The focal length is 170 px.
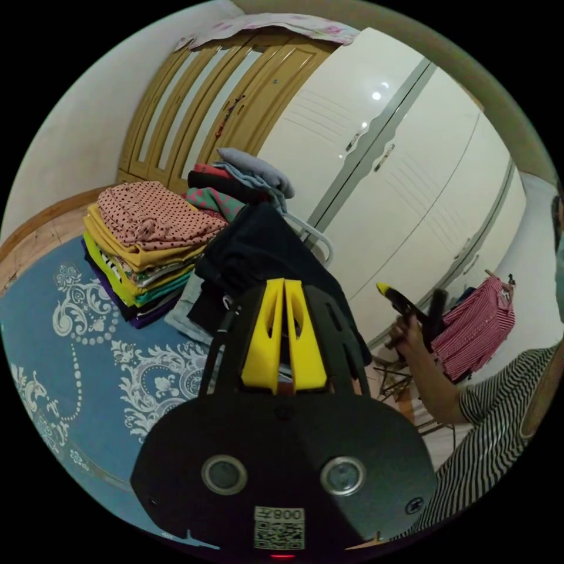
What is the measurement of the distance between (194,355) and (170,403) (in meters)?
0.121

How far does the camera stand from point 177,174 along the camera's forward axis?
88.5cm

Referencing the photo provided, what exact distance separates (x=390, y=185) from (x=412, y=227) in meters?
0.283

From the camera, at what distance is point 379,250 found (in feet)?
2.922

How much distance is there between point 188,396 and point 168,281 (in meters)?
0.231

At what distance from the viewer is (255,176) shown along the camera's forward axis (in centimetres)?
52.3

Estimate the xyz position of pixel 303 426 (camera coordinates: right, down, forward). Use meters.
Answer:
(0.006, 0.046, 0.042)

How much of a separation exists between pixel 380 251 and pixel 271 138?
893 millimetres

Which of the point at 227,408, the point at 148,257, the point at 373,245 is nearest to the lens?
the point at 227,408

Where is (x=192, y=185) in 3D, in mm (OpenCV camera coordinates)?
(-379, -418, 538)

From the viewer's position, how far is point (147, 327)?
11.42 inches

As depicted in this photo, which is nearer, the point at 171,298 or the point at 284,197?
the point at 171,298

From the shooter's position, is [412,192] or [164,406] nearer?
[164,406]

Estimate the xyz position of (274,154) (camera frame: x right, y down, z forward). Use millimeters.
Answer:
(-52, -698, 699)

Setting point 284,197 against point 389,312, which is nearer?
point 284,197

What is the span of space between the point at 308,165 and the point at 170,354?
95.5 centimetres

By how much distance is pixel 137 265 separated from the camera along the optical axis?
188mm

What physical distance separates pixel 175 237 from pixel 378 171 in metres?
0.948

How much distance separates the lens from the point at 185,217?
344 mm

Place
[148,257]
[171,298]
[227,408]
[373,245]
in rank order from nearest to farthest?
[227,408] → [148,257] → [171,298] → [373,245]

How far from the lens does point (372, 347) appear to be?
1319mm

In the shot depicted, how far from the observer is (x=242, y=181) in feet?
1.764

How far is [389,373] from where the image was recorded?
52.59 inches
